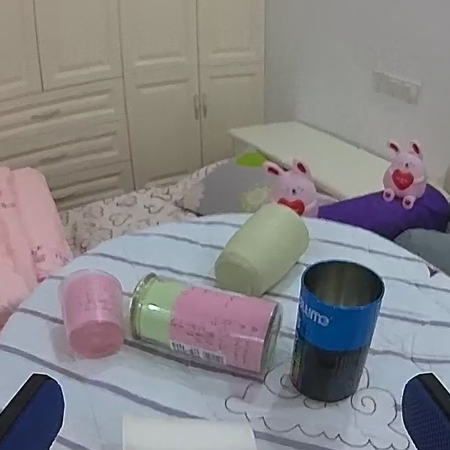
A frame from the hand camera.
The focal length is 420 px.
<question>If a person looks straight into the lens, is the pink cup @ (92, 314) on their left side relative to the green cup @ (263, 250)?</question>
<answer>no</answer>
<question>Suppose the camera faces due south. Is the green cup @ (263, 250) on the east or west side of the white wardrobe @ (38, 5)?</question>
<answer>west</answer>
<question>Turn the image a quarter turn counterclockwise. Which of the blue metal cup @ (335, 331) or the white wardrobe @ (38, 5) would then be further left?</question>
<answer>the white wardrobe</answer>
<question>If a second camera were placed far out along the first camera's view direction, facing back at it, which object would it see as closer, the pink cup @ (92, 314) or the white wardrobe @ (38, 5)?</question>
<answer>the white wardrobe</answer>
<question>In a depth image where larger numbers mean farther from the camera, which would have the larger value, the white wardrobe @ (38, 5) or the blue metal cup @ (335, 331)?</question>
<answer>the white wardrobe</answer>
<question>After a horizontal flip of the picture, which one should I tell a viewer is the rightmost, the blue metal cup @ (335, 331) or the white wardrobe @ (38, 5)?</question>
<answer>the white wardrobe</answer>
